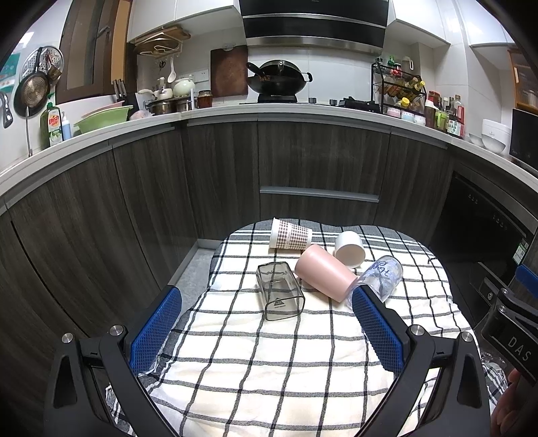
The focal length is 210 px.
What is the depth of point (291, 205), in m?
1.00
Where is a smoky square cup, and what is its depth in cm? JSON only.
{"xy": [280, 290], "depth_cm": 32.1}
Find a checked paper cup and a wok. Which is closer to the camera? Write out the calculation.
Checked paper cup: at (290, 233), depth: about 45.9 cm
Wok: at (276, 80), depth: about 83.1 cm
Comparison: 45.9 < 83.1
Closer to the camera: checked paper cup
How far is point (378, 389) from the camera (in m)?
0.20
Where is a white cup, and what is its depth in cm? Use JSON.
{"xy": [350, 249], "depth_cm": 40.7}
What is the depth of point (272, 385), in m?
0.23
